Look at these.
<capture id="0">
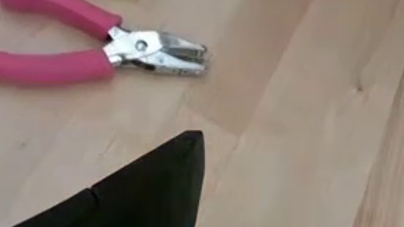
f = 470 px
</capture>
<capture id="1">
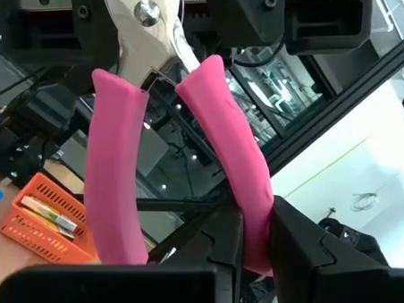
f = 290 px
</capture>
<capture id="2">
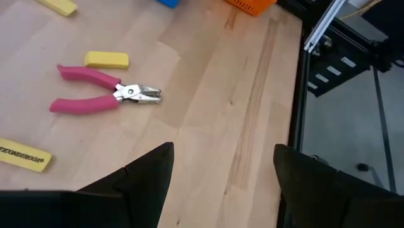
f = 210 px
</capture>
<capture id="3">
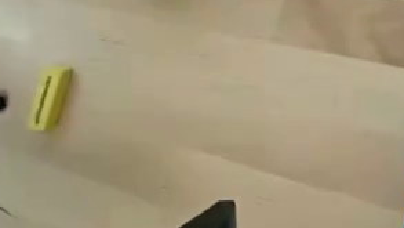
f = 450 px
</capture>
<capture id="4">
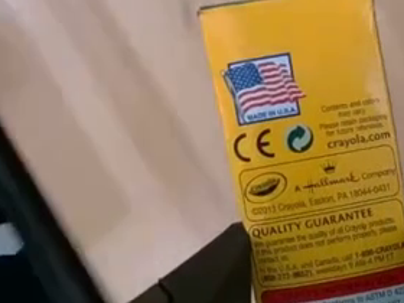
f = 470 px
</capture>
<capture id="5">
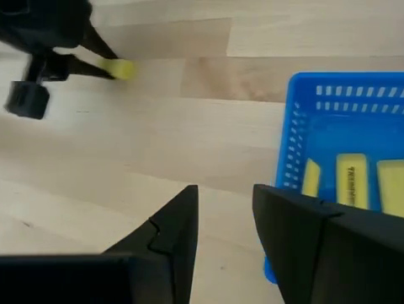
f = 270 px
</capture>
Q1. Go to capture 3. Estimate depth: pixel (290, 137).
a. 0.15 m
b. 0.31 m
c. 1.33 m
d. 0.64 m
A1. b

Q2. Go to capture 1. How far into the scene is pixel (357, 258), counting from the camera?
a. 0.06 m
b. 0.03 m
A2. a

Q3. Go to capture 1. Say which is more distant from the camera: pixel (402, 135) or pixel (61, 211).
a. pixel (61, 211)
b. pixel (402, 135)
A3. b

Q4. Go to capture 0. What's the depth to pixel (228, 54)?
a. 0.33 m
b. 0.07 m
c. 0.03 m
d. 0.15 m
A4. a

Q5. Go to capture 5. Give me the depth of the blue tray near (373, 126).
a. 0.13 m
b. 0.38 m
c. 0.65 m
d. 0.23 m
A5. d

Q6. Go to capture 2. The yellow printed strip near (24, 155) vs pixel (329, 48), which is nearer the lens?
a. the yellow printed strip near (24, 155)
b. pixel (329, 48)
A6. a

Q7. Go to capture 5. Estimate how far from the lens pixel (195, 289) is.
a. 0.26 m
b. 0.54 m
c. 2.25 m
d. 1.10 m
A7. a

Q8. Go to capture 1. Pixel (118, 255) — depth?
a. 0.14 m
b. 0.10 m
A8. b

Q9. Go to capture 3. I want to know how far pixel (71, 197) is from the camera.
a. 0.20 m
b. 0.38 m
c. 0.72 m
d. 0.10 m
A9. b

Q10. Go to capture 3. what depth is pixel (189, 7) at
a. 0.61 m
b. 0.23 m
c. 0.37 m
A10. c

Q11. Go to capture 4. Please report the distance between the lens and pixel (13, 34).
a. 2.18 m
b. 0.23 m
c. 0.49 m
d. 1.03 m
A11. b

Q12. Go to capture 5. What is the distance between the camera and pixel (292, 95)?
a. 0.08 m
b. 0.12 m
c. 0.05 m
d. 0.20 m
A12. d

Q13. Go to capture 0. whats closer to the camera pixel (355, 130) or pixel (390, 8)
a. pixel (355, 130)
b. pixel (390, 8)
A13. a

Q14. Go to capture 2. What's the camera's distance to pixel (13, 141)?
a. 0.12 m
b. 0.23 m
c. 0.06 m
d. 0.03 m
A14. b

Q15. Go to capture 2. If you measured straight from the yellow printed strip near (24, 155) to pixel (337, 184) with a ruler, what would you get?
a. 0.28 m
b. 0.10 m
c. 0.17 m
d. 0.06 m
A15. a

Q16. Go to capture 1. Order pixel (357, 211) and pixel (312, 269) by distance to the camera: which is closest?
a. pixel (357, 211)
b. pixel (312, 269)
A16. b

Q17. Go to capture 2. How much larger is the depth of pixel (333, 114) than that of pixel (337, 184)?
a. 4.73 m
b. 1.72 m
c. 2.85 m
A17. b

